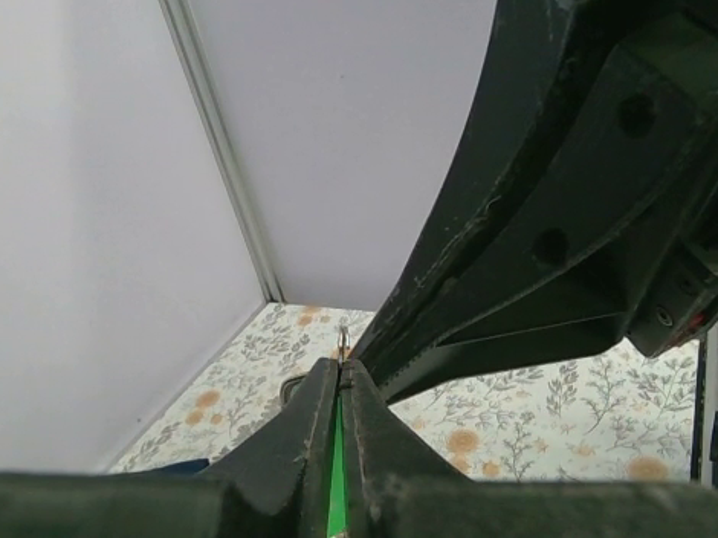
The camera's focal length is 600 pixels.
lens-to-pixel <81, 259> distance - 31.3 in
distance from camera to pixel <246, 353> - 38.8 in
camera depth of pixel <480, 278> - 5.4 in
